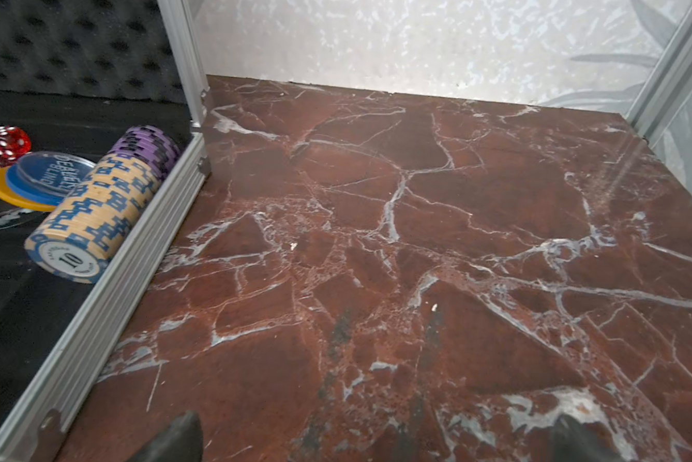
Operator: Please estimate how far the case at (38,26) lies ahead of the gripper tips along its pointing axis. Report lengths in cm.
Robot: The case at (38,26): 20.4 cm.
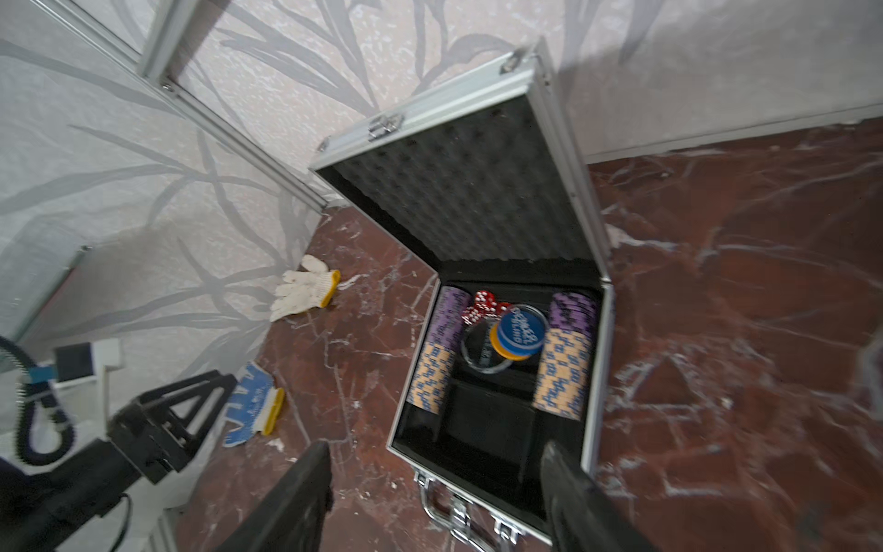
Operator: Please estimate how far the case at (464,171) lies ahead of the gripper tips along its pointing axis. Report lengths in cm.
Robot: The case at (464,171): 18.6 cm.
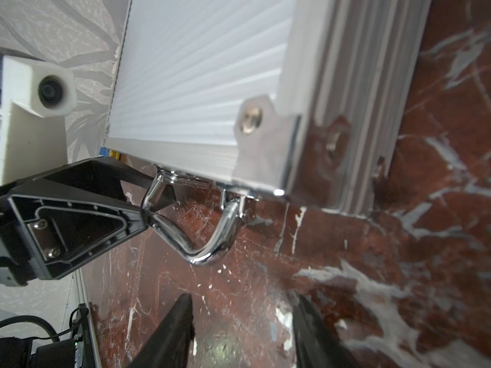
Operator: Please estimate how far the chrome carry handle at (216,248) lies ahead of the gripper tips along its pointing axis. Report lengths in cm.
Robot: The chrome carry handle at (216,248): 1.6 cm.
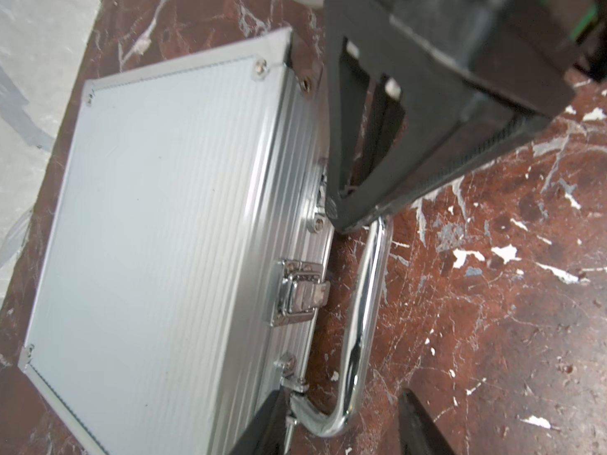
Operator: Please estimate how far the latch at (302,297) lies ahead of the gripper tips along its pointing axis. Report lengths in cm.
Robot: The latch at (302,297): 5.1 cm.
